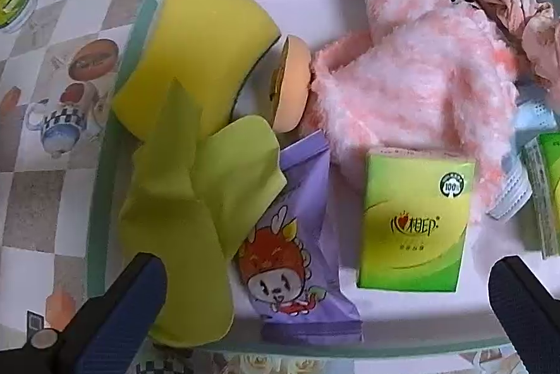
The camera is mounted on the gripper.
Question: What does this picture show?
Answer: It shows a light-coloured tray holding a yellow sponge, a green cloth-like item, a purple packet with a cartoon character, green tissue packs and a fluffy pink cloth, with dark gripper fingers at the lower edges.

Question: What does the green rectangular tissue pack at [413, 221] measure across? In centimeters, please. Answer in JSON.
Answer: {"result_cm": 5}

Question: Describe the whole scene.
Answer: A pale tray with a greenish rim sits on a checkered tablecloth printed with pictures of things such as a teapot. Inside it are a yellow sponge, a flat yellow-green item, a purple packet with a cartoon character, a fluffy pink and white cloth, and green packs, one on the right cut off by the edge of the photo. Two dark gripper fingers reach in from the lower left and lower right.

